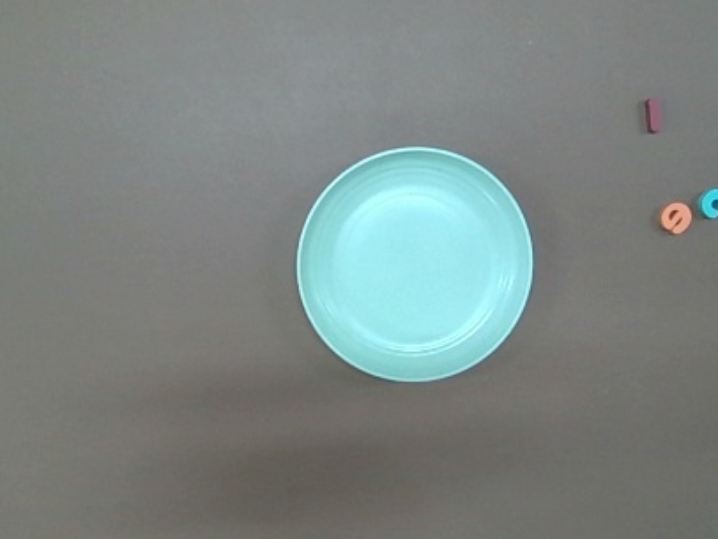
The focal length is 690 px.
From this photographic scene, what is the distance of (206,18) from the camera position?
0.573 metres

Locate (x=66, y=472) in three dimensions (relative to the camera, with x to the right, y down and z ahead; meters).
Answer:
(-0.268, 0.186, 0.606)

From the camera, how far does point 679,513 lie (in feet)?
2.072

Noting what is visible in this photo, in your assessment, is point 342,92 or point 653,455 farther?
point 653,455

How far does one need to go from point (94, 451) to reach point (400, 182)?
0.364m

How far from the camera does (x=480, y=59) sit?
0.585 meters

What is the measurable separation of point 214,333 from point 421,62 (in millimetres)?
292

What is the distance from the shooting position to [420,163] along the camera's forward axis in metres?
0.574

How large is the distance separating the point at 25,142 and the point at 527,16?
43.7 centimetres

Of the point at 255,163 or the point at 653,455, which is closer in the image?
the point at 255,163

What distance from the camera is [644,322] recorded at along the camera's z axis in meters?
0.613

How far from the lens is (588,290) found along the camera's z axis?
1.997 ft

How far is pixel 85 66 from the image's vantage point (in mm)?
572

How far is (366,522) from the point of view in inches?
24.47

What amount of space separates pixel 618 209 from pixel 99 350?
0.470m

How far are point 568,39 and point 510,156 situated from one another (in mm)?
107

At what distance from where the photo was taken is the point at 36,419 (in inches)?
23.62

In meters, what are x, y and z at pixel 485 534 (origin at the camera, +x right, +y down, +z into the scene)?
(0.117, 0.246, 0.627)

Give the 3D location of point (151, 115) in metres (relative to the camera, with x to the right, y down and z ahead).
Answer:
(-0.176, -0.130, 0.579)

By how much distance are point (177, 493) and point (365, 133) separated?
0.364 meters
